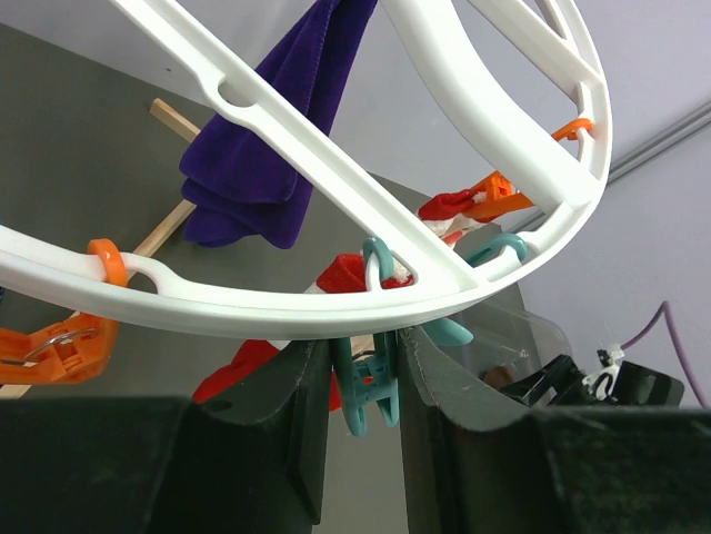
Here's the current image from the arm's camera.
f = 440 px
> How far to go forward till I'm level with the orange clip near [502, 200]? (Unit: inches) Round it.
3 inches more.
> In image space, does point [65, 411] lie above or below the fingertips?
Point [65, 411] appears below the fingertips in the image.
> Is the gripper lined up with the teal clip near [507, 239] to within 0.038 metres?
nope
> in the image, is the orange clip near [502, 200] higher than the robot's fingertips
Yep.
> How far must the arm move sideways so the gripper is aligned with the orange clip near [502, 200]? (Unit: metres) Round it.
Close to 0.07 metres to the right.
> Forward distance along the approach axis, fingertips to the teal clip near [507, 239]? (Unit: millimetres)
That'd be 21 millimetres.
